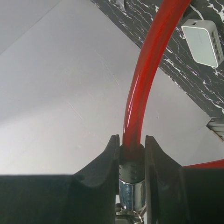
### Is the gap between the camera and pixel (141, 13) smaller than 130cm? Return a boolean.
true

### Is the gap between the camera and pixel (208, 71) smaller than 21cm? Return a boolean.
false

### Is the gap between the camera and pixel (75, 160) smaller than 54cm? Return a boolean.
false

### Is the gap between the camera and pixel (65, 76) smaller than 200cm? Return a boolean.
true

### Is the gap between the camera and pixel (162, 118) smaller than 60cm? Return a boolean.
false

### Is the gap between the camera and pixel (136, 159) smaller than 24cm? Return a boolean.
true

